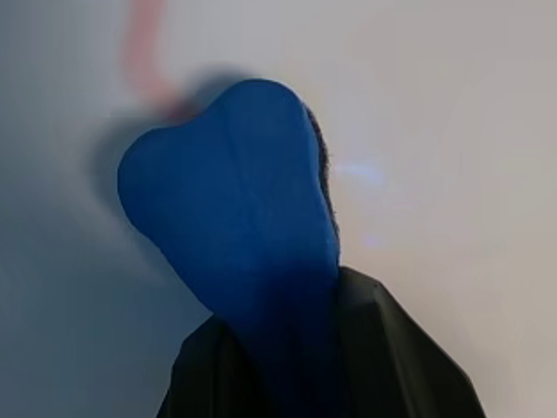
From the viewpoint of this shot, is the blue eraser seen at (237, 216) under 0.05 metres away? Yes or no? no
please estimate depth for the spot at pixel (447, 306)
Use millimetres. It's about 148 millimetres away.
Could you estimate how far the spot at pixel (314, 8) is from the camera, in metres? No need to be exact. Somewhere near 0.14 metres.
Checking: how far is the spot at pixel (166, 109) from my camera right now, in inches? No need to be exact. It's 6 inches away.
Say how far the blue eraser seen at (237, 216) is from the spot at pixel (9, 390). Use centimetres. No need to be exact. Just about 8 centimetres.
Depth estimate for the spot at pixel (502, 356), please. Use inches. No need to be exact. Around 6 inches.
